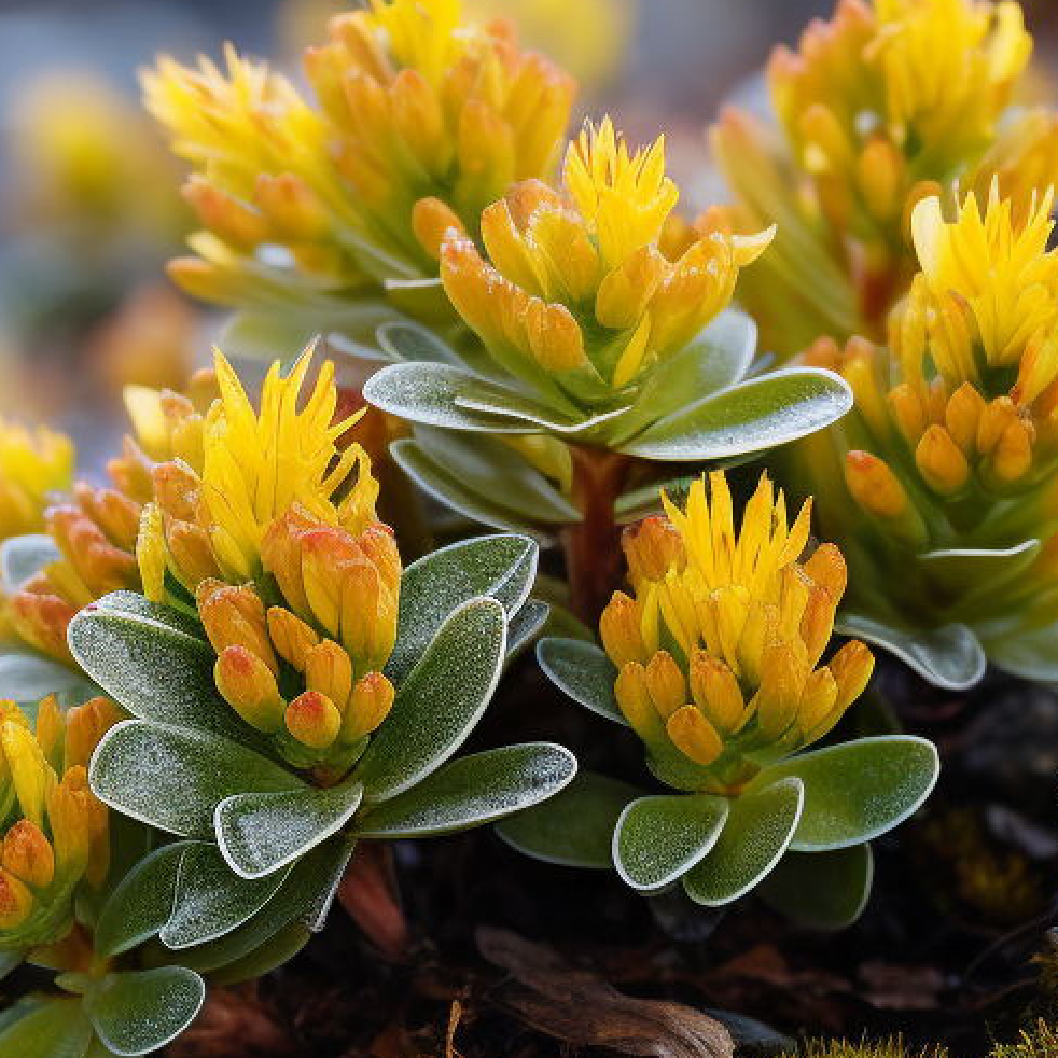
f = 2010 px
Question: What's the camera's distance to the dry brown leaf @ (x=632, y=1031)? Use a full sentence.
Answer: Along the camera's viewing axis, the dry brown leaf @ (x=632, y=1031) is 19.4 cm out.

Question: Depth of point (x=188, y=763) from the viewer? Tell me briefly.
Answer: Point (x=188, y=763) is at a depth of 18.2 cm.

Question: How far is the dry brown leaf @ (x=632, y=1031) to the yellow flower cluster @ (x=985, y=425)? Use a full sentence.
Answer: The dry brown leaf @ (x=632, y=1031) and the yellow flower cluster @ (x=985, y=425) sit about 6.7 cm from each other.

